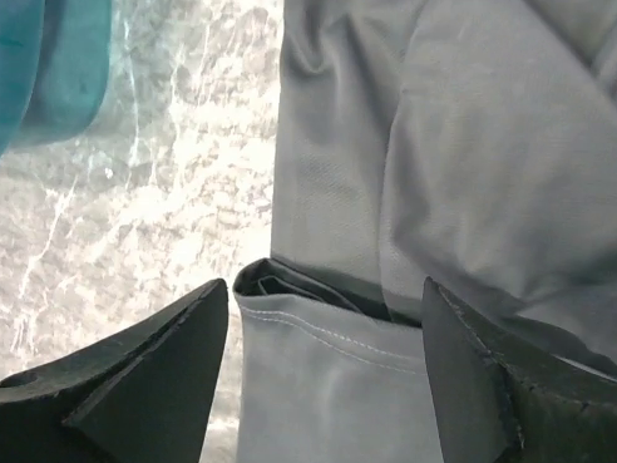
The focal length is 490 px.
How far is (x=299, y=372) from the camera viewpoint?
246 mm

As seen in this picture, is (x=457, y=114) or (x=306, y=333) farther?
(x=306, y=333)

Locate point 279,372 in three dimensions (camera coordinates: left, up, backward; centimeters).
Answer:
(1.5, -7.2, -25.5)

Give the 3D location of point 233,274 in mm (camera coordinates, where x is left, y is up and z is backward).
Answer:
(41, -24, -276)

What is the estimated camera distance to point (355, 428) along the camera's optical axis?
0.23 meters

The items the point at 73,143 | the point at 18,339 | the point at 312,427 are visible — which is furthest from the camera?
the point at 18,339

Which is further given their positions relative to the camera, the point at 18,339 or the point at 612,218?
the point at 18,339

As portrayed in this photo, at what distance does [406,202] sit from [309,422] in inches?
4.74

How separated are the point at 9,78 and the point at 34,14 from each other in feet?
0.10

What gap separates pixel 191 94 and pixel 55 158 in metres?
0.14

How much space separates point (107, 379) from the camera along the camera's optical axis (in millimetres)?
80

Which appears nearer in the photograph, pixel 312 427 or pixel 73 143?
pixel 312 427

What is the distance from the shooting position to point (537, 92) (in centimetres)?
17.9

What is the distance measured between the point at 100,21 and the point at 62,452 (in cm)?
29.7

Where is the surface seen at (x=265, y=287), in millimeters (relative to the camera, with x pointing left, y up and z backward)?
(22, -29, -253)

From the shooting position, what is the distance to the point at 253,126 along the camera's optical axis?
25.4 cm

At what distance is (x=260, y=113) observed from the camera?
9.86 inches

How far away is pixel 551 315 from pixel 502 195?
0.05m

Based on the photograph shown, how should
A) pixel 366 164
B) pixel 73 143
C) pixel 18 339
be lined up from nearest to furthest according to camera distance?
pixel 366 164, pixel 73 143, pixel 18 339

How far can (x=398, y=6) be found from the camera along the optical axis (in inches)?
8.00

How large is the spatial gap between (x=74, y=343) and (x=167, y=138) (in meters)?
0.18

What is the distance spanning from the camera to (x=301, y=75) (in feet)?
0.77

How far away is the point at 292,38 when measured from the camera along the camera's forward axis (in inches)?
9.17
